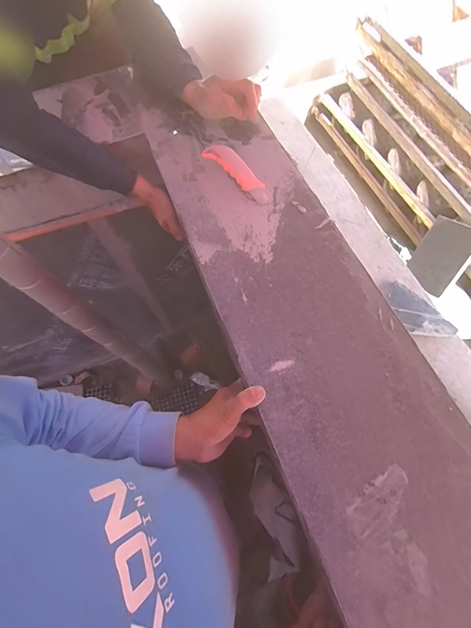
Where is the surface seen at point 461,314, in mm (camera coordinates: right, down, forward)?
(1247, 1, 1600)

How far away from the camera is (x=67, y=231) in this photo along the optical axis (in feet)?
2.651

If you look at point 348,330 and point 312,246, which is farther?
point 312,246

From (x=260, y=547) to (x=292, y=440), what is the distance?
3.882ft

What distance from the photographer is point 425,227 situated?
5.973 feet

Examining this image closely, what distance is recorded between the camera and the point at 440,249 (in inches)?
62.44

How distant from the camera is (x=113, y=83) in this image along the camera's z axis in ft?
2.096

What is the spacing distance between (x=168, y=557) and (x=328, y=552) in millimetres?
170

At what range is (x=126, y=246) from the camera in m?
0.883

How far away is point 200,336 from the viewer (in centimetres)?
150.3

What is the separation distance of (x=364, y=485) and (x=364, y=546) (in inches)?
2.26

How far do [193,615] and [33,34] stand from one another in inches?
45.23

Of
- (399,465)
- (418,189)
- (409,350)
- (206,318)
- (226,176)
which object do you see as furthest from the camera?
(418,189)

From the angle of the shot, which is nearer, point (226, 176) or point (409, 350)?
point (409, 350)

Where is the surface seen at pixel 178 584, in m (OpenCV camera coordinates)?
(-0.047, 0.225, 0.241)

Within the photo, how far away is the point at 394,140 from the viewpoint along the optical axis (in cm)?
184.1

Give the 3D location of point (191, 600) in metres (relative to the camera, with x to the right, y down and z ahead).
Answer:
(-0.037, 0.239, 0.242)

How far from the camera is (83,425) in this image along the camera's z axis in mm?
354

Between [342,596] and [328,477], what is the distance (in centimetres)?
10.4

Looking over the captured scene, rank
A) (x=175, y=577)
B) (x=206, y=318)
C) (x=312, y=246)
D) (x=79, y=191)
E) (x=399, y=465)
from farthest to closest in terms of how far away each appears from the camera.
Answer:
(x=206, y=318)
(x=79, y=191)
(x=312, y=246)
(x=399, y=465)
(x=175, y=577)

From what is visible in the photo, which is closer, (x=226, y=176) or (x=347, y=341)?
(x=347, y=341)

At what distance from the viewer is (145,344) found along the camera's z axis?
1.510 meters

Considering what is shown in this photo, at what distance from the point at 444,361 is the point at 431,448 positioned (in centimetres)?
60.3
